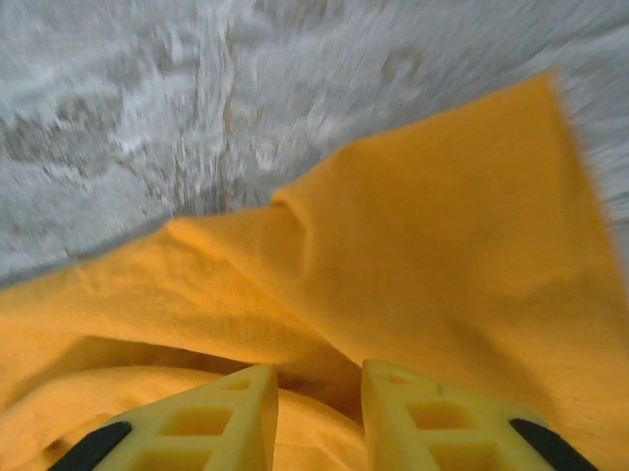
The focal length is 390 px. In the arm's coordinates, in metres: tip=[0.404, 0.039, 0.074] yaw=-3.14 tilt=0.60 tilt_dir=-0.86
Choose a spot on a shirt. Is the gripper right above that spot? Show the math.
Shirt: at (442, 255)
Spot straight below the gripper: (355, 349)
Gap right in the image ≈ 0.024 m
Gap up in the image ≈ 0.029 m
Image right, in the arm's axes = (cos(yaw), sin(yaw)) = (cos(-3.14), sin(-3.14)) = (-1.000, -0.002)
Image up, in the arm's axes = (-sin(yaw), cos(yaw)) = (0.002, -1.000)
Move = gap right × image right + gap up × image up = 0.024 × (-1.000, -0.002) + 0.029 × (0.002, -1.000) = (-0.024, -0.029) m
New position = tip + move = (0.404, 0.039) + (-0.024, -0.029) = (0.380, 0.010) m
Length of the move = √((-0.024)² + (-0.029)²) = 0.038 m
Lined up (within 0.02 m)? 0.038 ≥ 0.02, so no
